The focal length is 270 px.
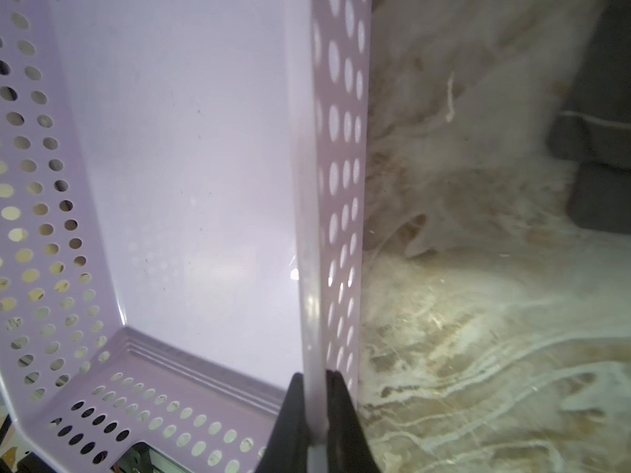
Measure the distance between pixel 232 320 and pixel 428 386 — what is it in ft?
0.430

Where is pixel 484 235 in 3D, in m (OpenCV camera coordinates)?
(0.075, -0.001, 0.117)

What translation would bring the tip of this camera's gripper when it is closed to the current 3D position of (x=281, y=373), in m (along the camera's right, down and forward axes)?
(-0.025, 0.038, 0.089)

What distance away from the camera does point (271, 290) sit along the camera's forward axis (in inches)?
6.62

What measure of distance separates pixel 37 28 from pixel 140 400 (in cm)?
25.5

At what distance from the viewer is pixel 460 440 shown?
14.5 cm

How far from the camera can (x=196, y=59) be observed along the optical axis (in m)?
0.146

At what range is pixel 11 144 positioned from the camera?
0.175 metres

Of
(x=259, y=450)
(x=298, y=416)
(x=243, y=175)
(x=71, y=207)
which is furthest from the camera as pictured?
(x=71, y=207)

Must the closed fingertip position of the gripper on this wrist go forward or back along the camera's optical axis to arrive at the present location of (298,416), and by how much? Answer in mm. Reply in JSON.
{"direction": "back", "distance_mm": 23}

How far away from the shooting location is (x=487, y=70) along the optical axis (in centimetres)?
10.3

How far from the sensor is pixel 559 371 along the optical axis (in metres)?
0.118

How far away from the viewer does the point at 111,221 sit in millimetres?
219

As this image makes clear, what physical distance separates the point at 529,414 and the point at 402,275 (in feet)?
0.281

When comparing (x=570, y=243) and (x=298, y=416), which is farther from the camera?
(x=570, y=243)

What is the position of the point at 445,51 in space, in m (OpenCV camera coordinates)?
(0.053, -0.070, 0.107)

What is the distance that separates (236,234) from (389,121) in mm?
107

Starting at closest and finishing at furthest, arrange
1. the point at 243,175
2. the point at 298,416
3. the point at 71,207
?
1. the point at 298,416
2. the point at 243,175
3. the point at 71,207

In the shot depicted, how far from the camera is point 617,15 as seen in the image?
0.277 feet

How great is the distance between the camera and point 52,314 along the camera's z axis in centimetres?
20.4

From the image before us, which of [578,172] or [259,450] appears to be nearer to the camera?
[578,172]

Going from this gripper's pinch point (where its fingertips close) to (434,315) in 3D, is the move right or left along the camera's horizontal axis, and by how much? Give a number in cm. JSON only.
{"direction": "right", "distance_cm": 5.9}

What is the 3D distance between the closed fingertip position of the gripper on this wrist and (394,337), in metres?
0.066

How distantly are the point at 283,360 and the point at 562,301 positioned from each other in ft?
0.502

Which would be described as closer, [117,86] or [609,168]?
[609,168]

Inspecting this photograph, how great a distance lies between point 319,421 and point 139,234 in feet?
0.650

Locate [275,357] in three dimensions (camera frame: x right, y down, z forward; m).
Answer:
(-0.027, 0.077, 0.183)
